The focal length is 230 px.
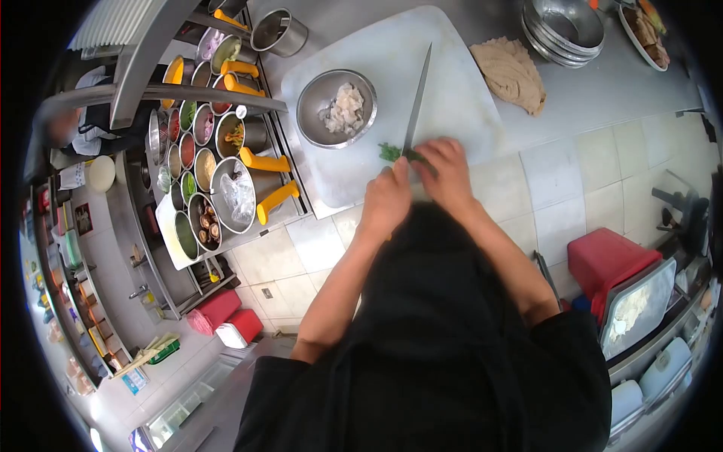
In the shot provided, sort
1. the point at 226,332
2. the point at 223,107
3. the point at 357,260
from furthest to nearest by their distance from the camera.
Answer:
the point at 226,332
the point at 223,107
the point at 357,260

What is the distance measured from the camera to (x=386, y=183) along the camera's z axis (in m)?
0.341

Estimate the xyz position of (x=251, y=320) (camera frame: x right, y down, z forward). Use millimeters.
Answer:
(-1213, 946, 1899)

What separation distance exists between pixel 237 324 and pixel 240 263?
2.118 feet

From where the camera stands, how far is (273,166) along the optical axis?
463mm

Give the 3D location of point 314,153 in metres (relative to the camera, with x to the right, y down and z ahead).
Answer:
(-0.128, -0.152, 0.470)

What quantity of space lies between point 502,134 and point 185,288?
88.06 inches

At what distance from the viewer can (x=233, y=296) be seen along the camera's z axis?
1.882 m

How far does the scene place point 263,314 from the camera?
79.07 inches

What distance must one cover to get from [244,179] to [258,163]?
8.4 centimetres

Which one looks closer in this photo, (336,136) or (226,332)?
(336,136)

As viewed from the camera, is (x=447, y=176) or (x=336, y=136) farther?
(x=336, y=136)

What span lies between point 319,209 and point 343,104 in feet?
0.833

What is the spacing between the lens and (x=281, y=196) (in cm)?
48.6

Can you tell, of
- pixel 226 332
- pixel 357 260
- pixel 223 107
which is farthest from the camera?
pixel 226 332

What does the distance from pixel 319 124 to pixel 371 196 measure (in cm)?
20.3

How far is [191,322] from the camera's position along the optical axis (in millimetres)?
1520

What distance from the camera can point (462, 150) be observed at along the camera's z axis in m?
0.360

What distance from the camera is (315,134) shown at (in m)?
0.430

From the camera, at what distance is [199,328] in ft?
4.971

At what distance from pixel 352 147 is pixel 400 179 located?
0.160 meters

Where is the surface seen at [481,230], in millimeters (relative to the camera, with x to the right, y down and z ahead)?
(175, 10, 348)
